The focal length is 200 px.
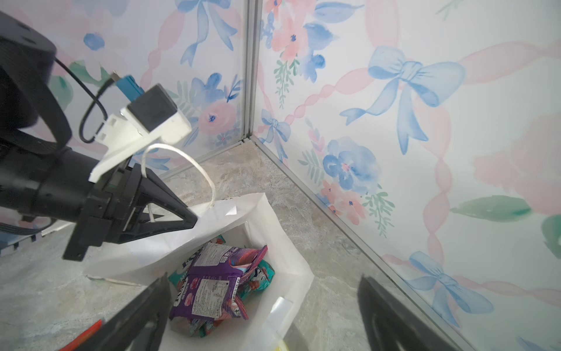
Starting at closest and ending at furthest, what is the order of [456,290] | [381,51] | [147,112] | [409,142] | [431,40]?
[147,112]
[431,40]
[381,51]
[409,142]
[456,290]

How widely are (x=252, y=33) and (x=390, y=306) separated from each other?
630 millimetres

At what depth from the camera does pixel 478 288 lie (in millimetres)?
383

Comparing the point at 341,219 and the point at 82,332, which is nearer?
the point at 82,332

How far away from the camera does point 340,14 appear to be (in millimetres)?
379

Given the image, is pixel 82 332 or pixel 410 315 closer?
pixel 410 315

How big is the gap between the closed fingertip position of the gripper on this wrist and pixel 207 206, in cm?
16.5

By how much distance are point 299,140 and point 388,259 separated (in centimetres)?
39.0

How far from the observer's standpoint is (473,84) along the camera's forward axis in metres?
0.285

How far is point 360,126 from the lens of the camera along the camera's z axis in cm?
43.8

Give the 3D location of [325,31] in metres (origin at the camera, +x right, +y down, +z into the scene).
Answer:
(0.127, -0.284, 0.414)

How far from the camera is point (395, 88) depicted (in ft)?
1.180

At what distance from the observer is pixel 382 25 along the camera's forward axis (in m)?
0.338

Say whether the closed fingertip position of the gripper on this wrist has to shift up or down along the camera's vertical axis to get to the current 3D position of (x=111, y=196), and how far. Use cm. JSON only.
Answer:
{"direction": "up", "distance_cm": 3.5}

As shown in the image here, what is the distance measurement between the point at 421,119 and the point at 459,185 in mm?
125

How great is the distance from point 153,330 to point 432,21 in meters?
0.452

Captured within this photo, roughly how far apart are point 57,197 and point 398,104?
485 millimetres

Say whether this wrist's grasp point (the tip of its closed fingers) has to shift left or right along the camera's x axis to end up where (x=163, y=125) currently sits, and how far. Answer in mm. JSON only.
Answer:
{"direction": "left", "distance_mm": 90}

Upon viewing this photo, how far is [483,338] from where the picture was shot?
410mm

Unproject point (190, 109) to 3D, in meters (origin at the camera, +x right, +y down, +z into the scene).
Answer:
(-0.223, -0.185, 0.586)

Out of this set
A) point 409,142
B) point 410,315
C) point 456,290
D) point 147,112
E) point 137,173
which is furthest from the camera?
point 456,290

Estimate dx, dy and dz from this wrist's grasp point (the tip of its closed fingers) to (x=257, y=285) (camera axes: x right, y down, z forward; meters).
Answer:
(-0.014, 0.137, 0.264)

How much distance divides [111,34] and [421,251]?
767 mm

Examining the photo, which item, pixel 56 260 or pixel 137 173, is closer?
pixel 137 173

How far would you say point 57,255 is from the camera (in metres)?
0.436

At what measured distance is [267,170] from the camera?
2.149ft

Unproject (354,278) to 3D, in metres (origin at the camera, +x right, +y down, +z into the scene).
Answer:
(0.216, 0.233, 0.475)
